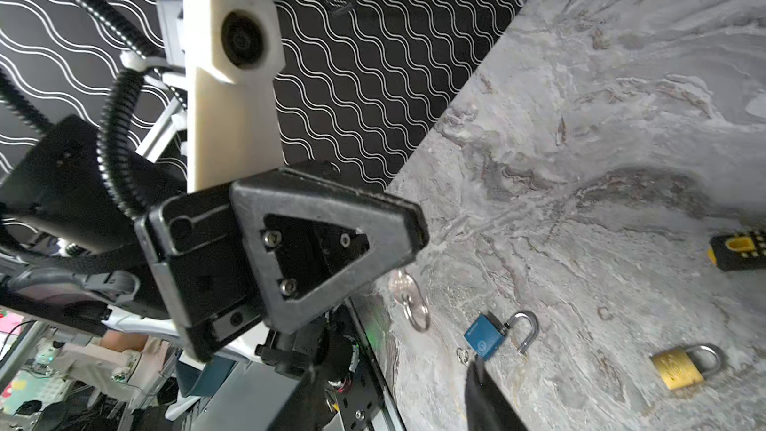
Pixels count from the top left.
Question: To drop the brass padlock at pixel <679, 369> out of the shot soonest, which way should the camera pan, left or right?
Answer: left

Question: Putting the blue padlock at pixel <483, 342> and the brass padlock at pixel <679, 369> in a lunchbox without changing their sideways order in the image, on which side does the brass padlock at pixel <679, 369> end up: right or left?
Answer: right

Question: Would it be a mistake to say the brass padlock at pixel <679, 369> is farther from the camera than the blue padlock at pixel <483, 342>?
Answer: yes

